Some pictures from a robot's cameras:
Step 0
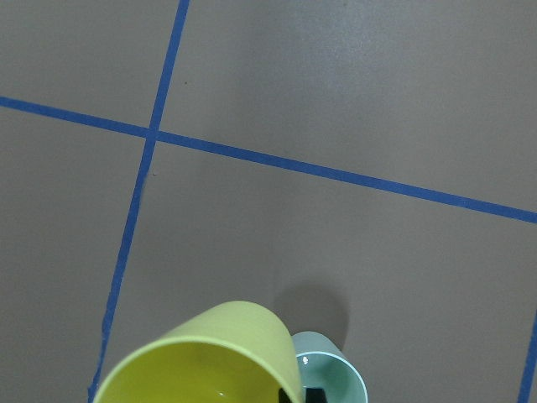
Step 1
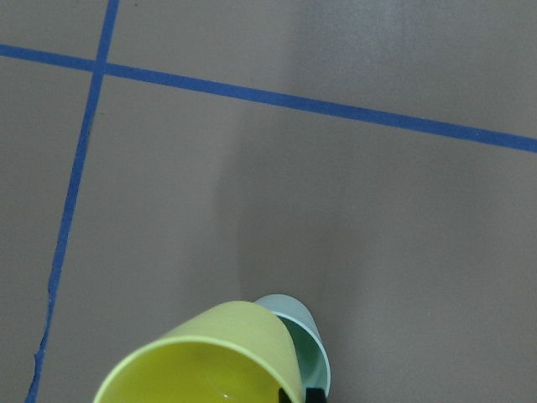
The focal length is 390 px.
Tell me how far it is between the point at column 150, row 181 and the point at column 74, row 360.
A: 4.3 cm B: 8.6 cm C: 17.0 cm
C
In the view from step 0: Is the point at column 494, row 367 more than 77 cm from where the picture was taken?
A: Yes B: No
B
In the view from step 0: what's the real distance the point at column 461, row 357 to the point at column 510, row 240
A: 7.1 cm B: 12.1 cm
B
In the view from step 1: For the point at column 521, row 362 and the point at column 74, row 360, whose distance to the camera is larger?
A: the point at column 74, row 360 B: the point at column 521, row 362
A
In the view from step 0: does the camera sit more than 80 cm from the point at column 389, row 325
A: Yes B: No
B
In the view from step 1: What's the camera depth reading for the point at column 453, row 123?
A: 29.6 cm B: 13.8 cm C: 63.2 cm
A
